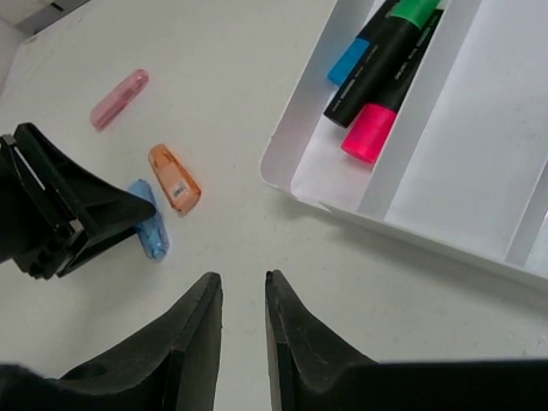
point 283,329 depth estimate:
9.5 centimeters
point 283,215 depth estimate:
33.3 centimeters
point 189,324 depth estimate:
9.7 centimeters
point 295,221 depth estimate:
32.5 centimeters
